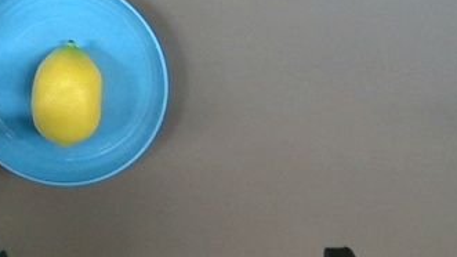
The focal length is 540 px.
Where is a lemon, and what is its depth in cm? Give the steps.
Position in the image: (66, 87)
Edges: (66, 43), (66, 145)
Apparent size = 145 - 43 = 102 px
True size ≈ 8.9 cm
Depth = focal length * true size / apparent size = 540 * 8.9 / 102 = 47.1 cm
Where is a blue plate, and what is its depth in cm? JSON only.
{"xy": [36, 14], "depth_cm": 49.1}
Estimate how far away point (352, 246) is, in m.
0.54
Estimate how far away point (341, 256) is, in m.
0.14
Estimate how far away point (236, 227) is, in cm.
54.2
